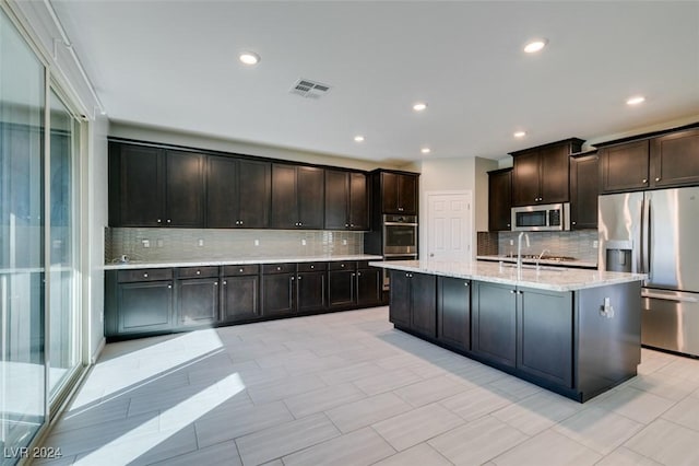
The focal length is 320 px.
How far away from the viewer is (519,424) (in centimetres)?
219

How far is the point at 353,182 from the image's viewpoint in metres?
6.09

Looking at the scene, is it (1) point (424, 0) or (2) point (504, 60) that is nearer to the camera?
(1) point (424, 0)

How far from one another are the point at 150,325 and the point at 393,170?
15.2 feet

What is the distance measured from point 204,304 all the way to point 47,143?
8.96 ft

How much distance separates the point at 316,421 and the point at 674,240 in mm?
4239

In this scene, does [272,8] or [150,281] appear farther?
[150,281]

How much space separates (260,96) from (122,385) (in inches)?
118

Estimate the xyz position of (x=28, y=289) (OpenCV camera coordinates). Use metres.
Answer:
(-1.95, 0.34, 1.98)

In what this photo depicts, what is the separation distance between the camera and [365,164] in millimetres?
6590

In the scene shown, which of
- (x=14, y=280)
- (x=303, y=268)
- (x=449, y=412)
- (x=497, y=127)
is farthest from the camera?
(x=303, y=268)

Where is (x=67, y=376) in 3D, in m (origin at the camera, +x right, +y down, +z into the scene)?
(-2.38, 1.21, 2.74)

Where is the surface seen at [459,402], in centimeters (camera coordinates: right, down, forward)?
(84, 130, 250)

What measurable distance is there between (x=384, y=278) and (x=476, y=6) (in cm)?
455

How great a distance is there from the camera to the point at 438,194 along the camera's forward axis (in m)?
6.29

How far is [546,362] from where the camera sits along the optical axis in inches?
105

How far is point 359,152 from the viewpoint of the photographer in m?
5.86

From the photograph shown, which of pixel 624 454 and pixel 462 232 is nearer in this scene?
pixel 624 454

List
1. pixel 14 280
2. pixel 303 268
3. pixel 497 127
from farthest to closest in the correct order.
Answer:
1. pixel 303 268
2. pixel 497 127
3. pixel 14 280

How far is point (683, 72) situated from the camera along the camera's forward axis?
2918 mm

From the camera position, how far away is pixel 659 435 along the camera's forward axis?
2.08 m

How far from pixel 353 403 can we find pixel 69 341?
262cm

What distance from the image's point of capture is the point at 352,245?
6.47 m
